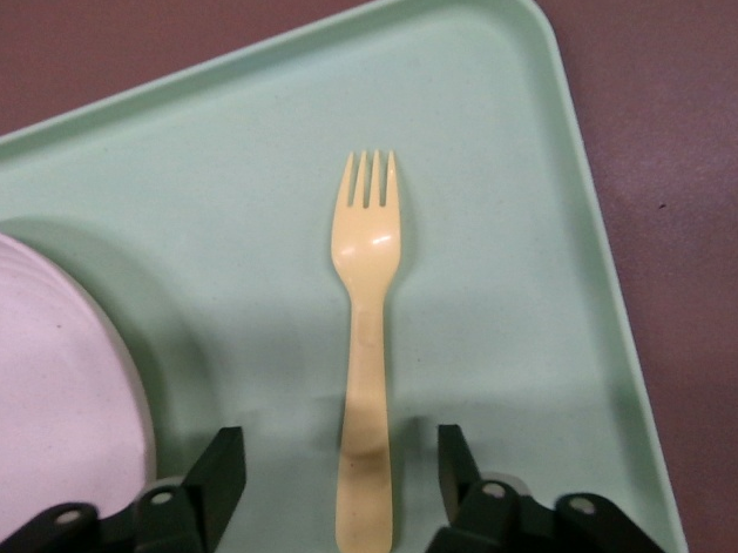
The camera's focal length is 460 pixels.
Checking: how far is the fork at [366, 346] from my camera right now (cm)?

Approximately 16.8 cm.

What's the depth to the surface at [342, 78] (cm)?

Close to 17.5 cm.

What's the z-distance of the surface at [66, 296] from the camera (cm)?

Estimated at 18.9 cm.

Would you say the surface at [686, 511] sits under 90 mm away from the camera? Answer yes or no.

no

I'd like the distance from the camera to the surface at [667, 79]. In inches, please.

Close to 6.2 in.

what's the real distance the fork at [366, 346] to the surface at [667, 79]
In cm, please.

Roughly 14.3 cm.

